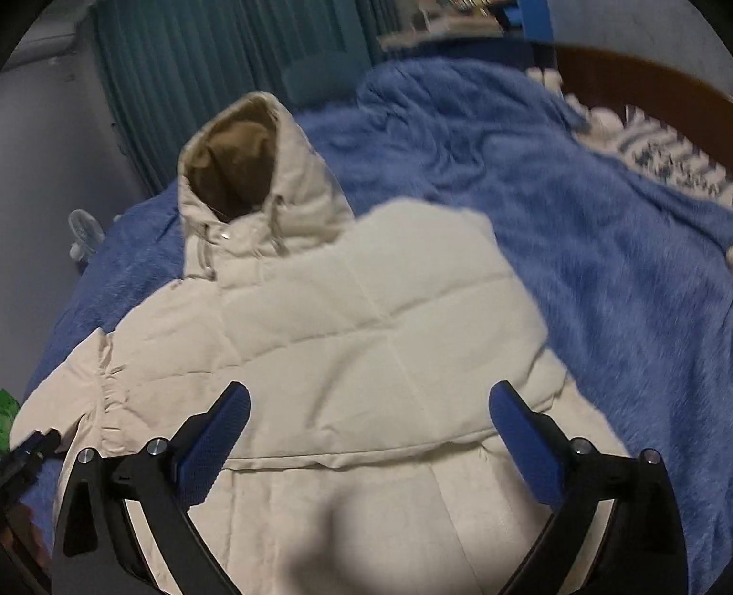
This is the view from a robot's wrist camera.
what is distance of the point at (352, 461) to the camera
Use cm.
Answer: I'd say 15.9 centimeters.
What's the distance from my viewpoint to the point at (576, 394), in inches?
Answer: That's 6.4 inches.
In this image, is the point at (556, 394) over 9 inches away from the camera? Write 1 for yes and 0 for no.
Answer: 0
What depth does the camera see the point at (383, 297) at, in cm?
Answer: Depth: 22.4 centimeters.
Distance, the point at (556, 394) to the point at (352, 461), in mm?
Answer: Best guess: 140 millimeters.
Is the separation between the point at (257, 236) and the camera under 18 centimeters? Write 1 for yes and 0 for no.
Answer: 0
